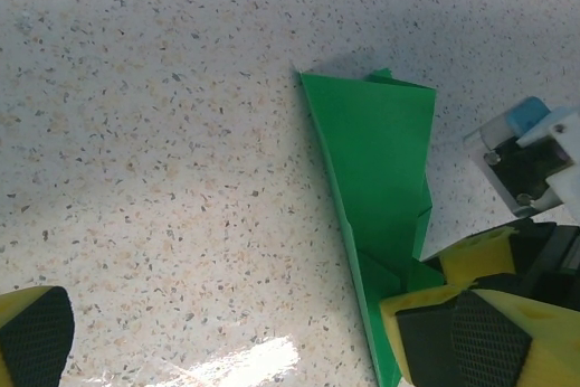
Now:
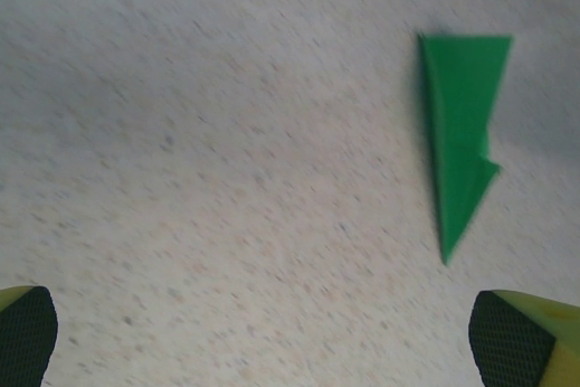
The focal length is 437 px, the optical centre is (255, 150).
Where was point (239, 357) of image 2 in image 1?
[34, 273]
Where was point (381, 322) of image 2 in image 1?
[251, 190]
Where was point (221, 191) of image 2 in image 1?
out of view
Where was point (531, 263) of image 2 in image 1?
[451, 88]
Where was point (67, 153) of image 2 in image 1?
out of view
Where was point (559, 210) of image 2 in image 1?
[484, 21]
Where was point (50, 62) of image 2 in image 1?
out of view
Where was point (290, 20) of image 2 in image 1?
out of view
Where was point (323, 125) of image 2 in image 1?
out of view
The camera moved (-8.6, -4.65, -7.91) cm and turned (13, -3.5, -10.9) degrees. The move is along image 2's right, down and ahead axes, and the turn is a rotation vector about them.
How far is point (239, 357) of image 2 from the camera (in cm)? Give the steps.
Match in image 1: (34, 273)
Lens distortion: small
With the camera's turn undone = (34, 273) rotated by (-13, 3.5, 10.9) degrees = (20, 337)
Parallax in x = 20 - 239 = -219 px
Pixels from centre = 20 - 255 = -235 px
Depth = (focal length · move right - pixels from centre · move ahead) / parallax = (437 · (-8.6) - (-235) · (-7.91)) / (-219) = (-3758.2 - 1858.85) / (-219) = -5617.05 / (-219) = 25.6 cm
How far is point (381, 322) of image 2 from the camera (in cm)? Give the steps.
Match in image 1: (251, 190)
Lens distortion: small
With the camera's turn undone = (251, 190) rotated by (-13, 3.5, 10.9) degrees = (260, 294)
Parallax in x = 260 - 381 = -121 px
Pixels from centre = 260 - 255 = 5 px
Depth = (focal length · move right - pixels from centre · move ahead) / parallax = (437 · (-8.6) - 5 · (-7.91)) / (-121) = (-3758.2 - (-39.55)) / (-121) = -3718.65 / (-121) = 30.7 cm
